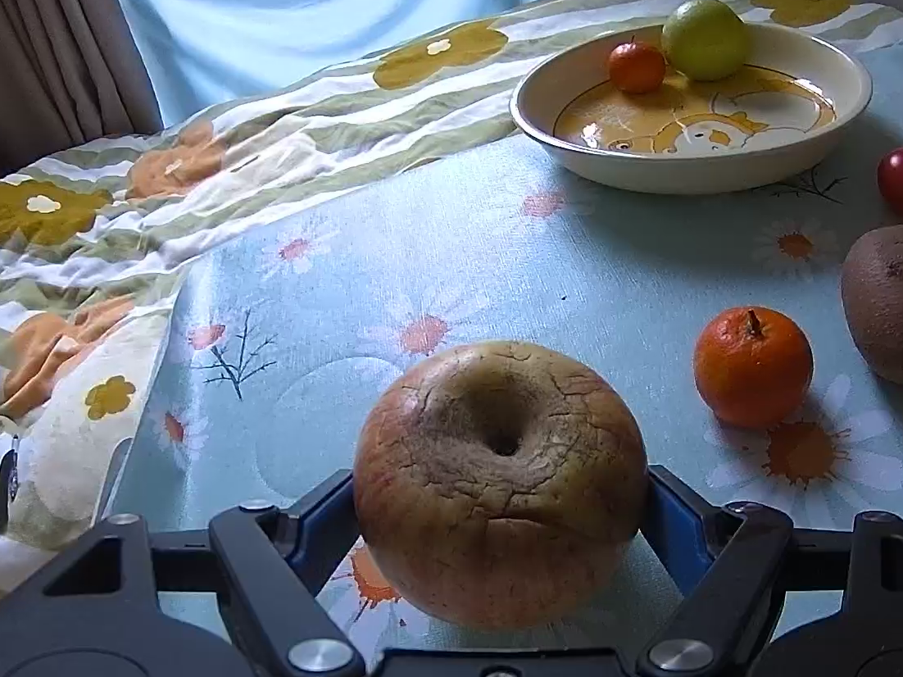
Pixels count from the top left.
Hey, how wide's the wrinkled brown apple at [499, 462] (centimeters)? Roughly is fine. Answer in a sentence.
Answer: Width-wise, the wrinkled brown apple at [499, 462] comes in at 6 cm.
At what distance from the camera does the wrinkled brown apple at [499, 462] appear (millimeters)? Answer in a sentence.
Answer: In this image, the depth of the wrinkled brown apple at [499, 462] is roughly 121 mm.
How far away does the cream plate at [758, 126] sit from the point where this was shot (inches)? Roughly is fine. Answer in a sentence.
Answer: The cream plate at [758, 126] has a depth from the camera of 12 in.
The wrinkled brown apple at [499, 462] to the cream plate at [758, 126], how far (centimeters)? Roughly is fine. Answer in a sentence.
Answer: Between the wrinkled brown apple at [499, 462] and the cream plate at [758, 126], the distance is 26 cm.
